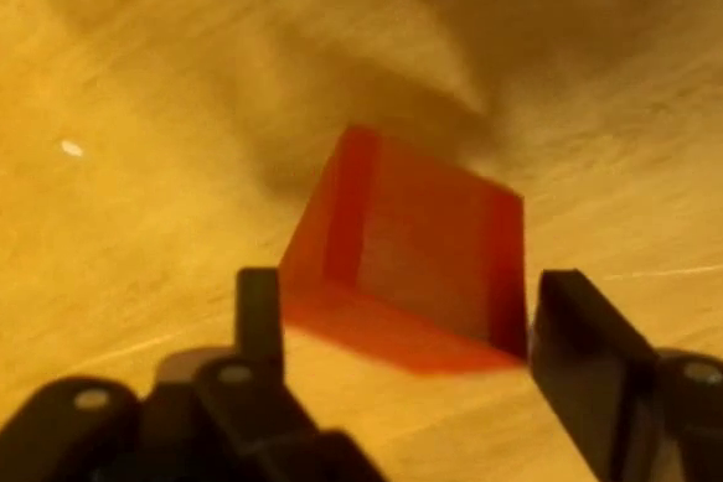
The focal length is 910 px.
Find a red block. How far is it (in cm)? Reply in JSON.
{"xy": [401, 271], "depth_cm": 16.7}
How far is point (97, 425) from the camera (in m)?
0.110
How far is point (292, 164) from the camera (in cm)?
21.5
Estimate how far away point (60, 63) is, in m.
0.202
